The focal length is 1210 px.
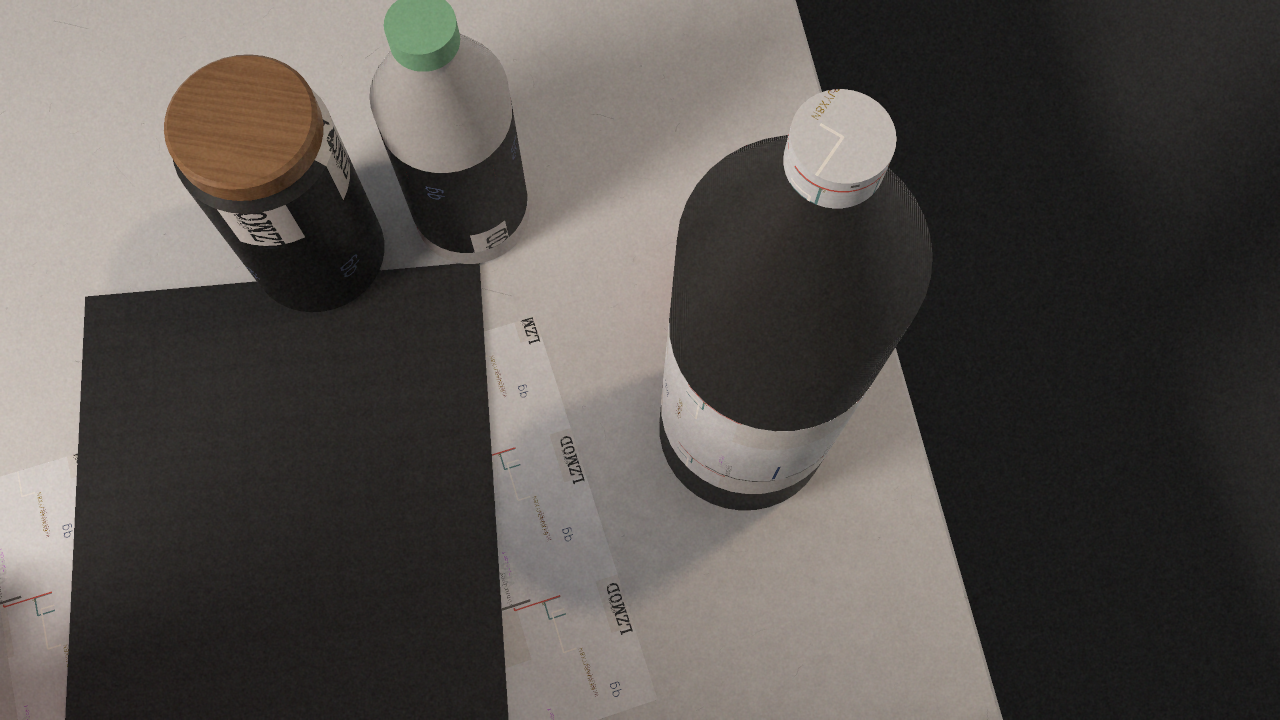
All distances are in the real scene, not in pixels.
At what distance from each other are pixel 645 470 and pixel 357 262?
0.183 metres

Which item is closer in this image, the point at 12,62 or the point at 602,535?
the point at 602,535

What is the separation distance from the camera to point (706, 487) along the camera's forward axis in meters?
0.598

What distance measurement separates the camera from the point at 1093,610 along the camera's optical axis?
108.7cm

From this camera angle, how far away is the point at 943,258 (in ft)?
4.274

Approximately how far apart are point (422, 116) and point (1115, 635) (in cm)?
80.4

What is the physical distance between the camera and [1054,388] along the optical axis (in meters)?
1.079

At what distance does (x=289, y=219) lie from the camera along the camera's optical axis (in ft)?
1.788

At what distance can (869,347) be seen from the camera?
1.317ft

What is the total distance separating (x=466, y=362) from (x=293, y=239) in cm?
12.1

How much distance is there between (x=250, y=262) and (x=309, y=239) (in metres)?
0.043

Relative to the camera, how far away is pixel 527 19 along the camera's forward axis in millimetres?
715

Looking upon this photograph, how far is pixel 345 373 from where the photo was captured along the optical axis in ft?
2.105

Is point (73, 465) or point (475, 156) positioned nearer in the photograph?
point (475, 156)

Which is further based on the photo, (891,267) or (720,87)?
(720,87)

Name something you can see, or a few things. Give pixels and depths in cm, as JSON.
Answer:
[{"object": "bottle", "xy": [450, 134], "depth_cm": 53.8}]

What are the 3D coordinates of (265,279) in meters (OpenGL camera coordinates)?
(-0.189, 0.041, -0.611)

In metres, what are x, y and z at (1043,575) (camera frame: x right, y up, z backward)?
(0.396, -0.211, -1.190)
